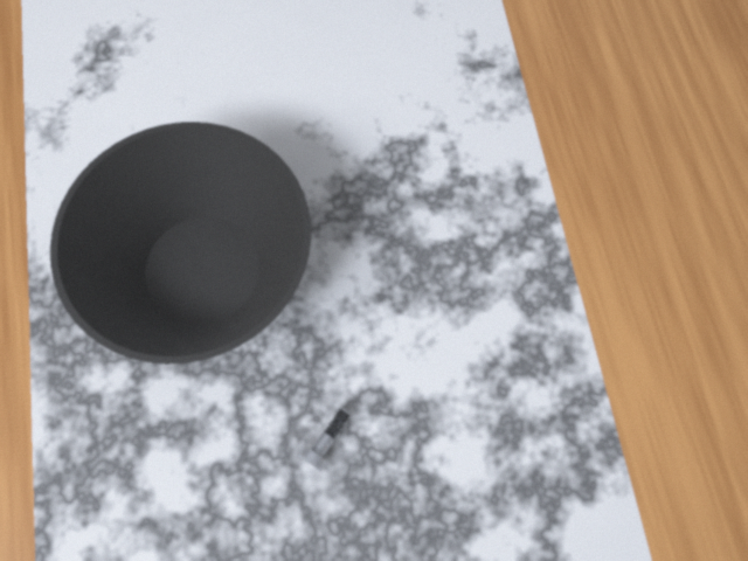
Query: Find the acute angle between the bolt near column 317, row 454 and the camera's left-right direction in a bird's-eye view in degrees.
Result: 56 degrees
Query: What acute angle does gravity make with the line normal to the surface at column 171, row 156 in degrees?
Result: 59 degrees
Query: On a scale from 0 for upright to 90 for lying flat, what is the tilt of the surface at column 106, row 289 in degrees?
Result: 31 degrees
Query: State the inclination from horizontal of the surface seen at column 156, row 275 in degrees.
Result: 0 degrees
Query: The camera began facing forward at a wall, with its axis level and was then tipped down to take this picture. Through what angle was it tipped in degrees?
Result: 71 degrees
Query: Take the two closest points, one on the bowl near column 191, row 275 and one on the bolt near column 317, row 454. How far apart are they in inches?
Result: 1.9 inches
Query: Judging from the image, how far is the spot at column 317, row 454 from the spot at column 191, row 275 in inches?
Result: 3.7 inches
